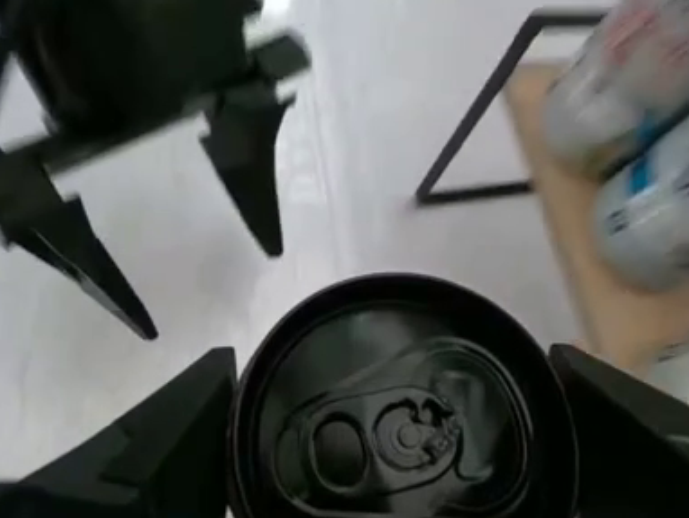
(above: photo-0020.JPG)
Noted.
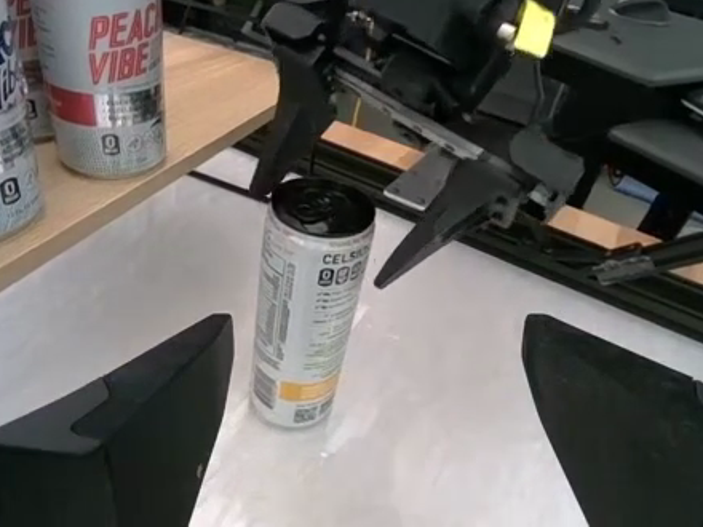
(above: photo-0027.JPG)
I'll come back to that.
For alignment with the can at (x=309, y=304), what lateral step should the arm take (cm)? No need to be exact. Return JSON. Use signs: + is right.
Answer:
{"right_cm": -2}
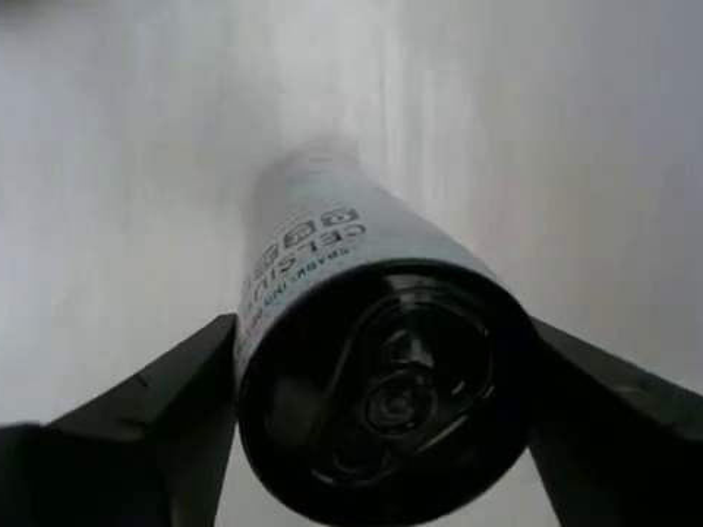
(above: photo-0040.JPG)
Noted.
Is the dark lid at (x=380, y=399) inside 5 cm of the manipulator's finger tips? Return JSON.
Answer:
{"estimate": true}
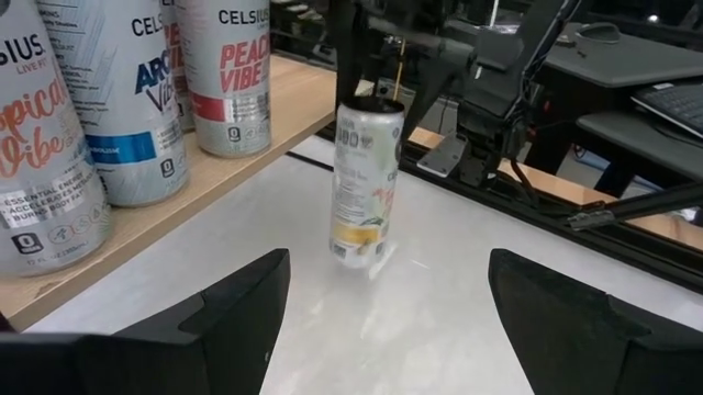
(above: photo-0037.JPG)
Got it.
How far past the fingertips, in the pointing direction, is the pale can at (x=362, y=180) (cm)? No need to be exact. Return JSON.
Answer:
{"estimate_cm": 19}
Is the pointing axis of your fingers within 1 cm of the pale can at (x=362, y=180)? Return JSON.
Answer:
{"estimate": false}
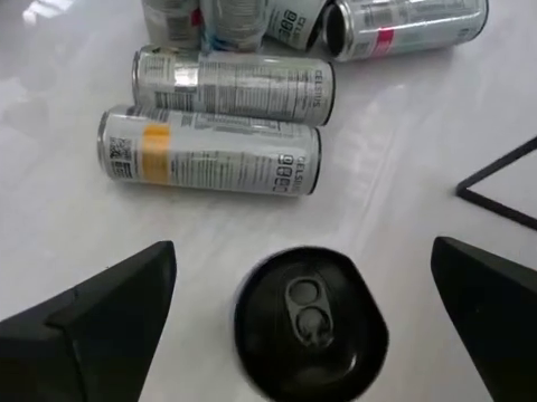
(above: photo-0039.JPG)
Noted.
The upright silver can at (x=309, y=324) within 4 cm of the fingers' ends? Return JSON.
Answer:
{"estimate": true}
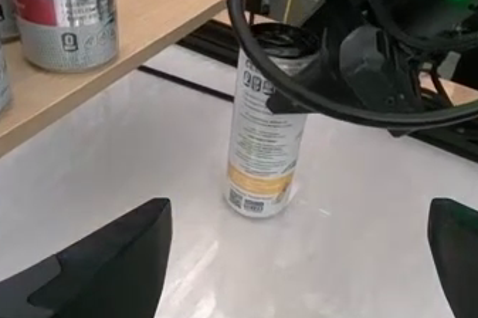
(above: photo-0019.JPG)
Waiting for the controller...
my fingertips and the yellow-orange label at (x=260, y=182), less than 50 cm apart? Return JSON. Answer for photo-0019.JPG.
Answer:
{"estimate": true}
